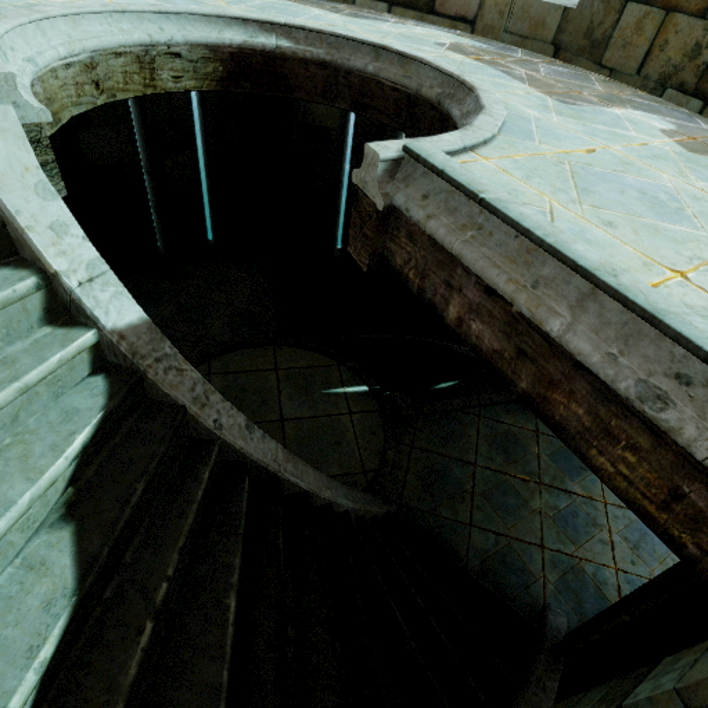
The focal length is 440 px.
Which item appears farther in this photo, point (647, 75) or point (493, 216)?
point (647, 75)

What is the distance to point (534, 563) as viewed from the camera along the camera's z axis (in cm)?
539

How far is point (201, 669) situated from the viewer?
7.92ft

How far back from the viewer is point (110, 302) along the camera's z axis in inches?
104

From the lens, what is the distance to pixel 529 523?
576 cm

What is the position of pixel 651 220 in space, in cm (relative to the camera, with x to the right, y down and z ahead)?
(154, -69, 219)

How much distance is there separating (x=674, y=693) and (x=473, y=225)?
1.98 metres

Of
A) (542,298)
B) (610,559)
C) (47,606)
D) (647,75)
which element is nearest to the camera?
(542,298)

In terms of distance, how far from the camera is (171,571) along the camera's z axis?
2.51 m

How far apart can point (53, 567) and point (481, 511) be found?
489 cm

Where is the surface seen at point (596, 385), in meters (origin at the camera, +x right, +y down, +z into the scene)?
(0.91, 0.12, 1.60)

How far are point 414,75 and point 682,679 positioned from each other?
187 inches

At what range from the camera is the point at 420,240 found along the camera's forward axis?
2270 millimetres

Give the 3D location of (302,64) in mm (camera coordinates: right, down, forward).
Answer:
(-521, -3035, 4649)

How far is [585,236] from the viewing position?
6.45ft

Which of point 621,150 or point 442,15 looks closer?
point 621,150

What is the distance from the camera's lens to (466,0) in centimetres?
601

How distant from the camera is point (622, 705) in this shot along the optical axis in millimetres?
1831

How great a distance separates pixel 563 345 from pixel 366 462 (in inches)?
190

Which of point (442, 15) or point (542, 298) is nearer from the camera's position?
point (542, 298)

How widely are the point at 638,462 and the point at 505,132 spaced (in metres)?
2.38

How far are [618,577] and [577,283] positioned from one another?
17.8ft

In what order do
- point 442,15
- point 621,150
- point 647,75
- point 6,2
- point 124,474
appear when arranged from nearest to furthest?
1. point 124,474
2. point 621,150
3. point 6,2
4. point 647,75
5. point 442,15
